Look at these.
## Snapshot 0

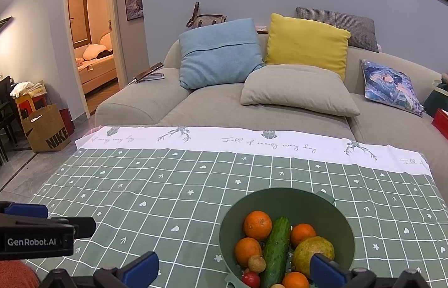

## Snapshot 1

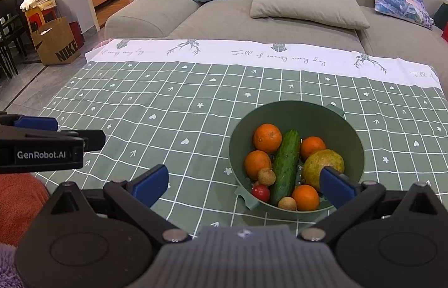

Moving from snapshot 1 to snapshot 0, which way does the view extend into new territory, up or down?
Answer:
Up.
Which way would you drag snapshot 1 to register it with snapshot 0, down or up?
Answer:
Down.
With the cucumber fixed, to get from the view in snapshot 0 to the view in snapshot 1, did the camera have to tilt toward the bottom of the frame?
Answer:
Yes.
